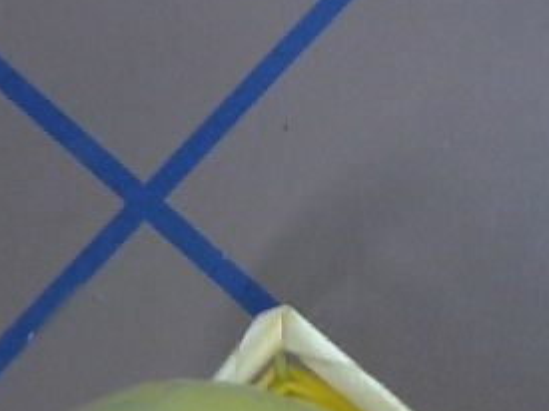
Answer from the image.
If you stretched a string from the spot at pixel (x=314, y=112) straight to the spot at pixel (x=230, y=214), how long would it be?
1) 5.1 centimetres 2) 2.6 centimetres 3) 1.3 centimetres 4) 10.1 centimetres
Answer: 1)
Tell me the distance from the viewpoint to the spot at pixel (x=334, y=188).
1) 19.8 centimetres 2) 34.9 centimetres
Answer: 2)
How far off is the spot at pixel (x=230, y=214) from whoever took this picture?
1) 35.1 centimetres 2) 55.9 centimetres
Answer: 1)
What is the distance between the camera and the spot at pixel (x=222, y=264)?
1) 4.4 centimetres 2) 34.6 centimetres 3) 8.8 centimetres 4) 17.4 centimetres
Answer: 2)
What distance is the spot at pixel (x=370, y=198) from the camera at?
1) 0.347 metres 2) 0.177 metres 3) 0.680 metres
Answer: 1)
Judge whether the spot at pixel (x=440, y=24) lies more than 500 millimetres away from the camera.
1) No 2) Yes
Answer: 1)
